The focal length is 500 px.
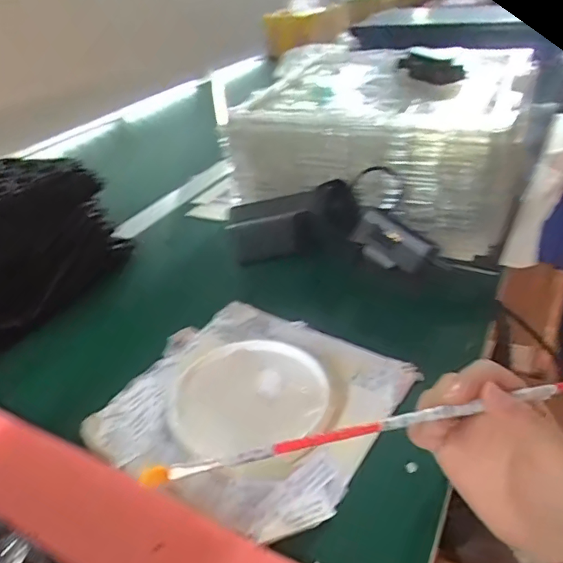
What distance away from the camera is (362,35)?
4.692 ft

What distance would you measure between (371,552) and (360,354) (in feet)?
0.538

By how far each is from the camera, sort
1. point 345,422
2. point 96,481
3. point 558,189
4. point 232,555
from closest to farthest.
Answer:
point 232,555 → point 96,481 → point 345,422 → point 558,189

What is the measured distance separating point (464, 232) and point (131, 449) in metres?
0.412

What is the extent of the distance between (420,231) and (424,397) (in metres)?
0.280

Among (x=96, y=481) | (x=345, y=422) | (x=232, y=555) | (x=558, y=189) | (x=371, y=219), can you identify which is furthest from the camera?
(x=558, y=189)

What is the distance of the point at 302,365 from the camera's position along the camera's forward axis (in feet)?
1.346

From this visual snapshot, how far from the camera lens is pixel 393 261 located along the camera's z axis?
49.4 centimetres

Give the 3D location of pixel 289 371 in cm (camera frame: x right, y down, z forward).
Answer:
(0.7, 7.4, 40.8)

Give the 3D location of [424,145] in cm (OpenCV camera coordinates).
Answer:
(14.8, -14.1, 51.5)

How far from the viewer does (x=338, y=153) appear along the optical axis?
0.550m

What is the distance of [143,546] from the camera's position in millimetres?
294

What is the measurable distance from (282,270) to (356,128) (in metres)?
0.176

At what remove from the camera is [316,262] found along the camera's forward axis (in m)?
0.541

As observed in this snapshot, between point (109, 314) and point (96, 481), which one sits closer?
point (96, 481)

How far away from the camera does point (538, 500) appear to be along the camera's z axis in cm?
27.9

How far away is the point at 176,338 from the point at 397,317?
24.2 cm

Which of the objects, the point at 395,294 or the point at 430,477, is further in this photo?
the point at 395,294

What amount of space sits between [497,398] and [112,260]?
48.0 cm

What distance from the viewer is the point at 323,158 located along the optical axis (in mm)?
562

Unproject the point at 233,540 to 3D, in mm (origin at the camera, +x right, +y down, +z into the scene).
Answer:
(-29, 154, 296)

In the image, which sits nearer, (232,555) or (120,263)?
(232,555)

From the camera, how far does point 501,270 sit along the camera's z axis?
1.767 ft
